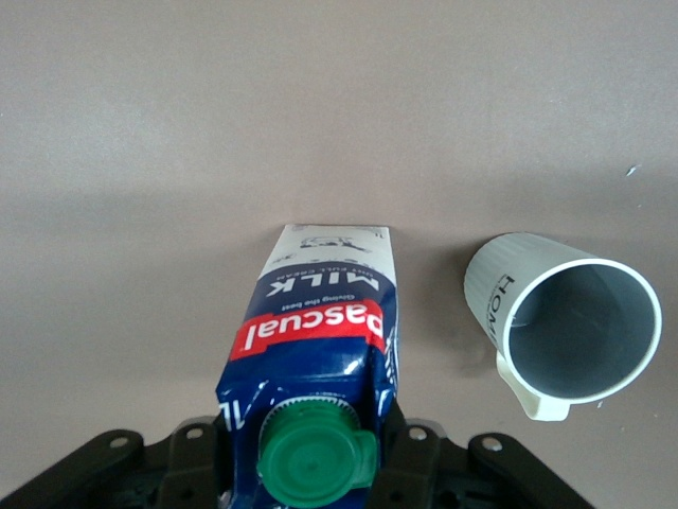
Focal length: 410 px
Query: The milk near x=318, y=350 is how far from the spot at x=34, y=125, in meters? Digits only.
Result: 0.292
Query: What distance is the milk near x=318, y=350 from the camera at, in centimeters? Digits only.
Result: 13.7
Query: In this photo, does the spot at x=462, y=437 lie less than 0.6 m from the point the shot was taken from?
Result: yes
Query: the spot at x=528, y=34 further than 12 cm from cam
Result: yes
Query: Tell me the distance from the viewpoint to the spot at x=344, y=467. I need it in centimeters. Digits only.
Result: 12.3
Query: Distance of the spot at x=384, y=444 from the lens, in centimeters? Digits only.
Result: 12.6
